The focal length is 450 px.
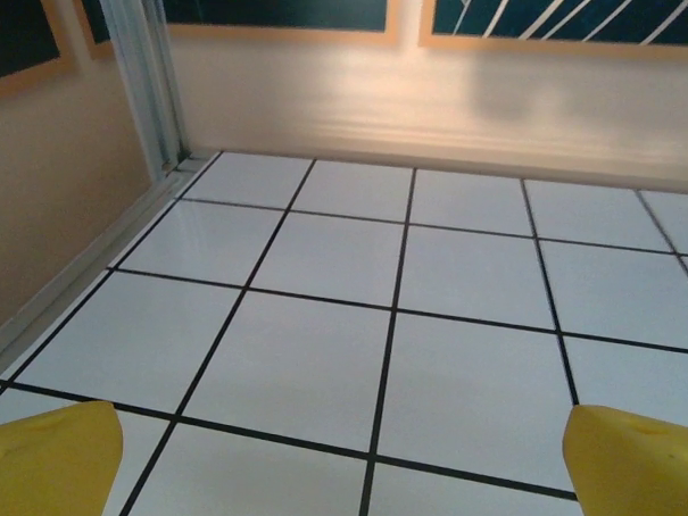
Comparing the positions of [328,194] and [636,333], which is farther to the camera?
[328,194]

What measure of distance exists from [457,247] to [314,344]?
0.141 meters

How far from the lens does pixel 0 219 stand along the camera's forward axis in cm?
30.9

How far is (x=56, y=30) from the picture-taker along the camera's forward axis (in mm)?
353

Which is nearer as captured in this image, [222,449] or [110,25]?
[222,449]

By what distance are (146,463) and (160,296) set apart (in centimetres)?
11.7

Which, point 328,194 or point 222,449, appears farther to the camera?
point 328,194

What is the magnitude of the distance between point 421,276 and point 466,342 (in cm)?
6.3

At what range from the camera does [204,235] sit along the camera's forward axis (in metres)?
0.348

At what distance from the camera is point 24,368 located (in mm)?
244

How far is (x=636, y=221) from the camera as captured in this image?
1.210 ft

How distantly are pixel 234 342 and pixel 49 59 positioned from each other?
282mm

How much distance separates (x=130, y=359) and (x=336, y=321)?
121 mm

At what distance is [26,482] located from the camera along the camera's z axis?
6.6 cm

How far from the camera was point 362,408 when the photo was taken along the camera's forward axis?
9.00 inches

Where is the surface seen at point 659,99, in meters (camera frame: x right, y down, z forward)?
(0.277, -0.139, 0.399)

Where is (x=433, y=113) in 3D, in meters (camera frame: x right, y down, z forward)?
(0.088, -0.142, 0.444)

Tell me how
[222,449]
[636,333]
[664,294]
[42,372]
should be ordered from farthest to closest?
[664,294], [636,333], [42,372], [222,449]

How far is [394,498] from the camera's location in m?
0.193

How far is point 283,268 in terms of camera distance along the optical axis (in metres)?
0.317

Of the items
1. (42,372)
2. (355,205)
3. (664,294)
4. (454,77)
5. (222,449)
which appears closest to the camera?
(222,449)

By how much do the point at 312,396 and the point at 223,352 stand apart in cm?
6.0

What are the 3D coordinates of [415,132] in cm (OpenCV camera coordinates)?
(7.2, -12.7, 45.8)
